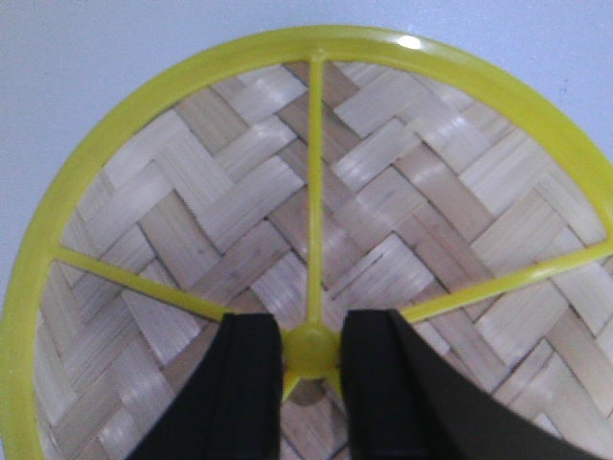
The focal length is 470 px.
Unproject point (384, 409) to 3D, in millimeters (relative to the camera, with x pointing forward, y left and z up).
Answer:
(83, -14, -33)

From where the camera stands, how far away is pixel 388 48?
0.158 metres

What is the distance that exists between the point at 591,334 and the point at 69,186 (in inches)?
6.48

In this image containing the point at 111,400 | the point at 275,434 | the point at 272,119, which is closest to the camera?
the point at 275,434

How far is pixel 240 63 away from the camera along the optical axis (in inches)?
6.29

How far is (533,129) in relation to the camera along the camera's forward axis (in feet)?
0.507

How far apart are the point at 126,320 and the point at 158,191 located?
0.040 meters

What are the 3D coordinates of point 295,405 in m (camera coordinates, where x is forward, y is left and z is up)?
(0.127, 0.002, -0.050)

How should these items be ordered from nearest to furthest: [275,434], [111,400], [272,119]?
[275,434]
[111,400]
[272,119]

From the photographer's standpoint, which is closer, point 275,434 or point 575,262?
point 275,434

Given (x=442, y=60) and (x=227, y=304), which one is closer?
(x=227, y=304)

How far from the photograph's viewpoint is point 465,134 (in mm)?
153

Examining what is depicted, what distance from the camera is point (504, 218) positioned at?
144 millimetres

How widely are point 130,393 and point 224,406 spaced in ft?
0.212

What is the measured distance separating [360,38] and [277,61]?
2.9 centimetres

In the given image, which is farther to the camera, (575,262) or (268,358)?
(575,262)

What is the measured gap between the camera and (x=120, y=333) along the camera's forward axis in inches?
5.44

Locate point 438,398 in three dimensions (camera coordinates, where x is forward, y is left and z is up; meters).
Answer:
(0.078, -0.022, -0.029)

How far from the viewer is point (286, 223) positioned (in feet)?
0.464

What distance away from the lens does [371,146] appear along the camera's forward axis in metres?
0.150

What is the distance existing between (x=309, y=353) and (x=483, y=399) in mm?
49

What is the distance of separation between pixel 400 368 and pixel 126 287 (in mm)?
88

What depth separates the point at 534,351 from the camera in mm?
132
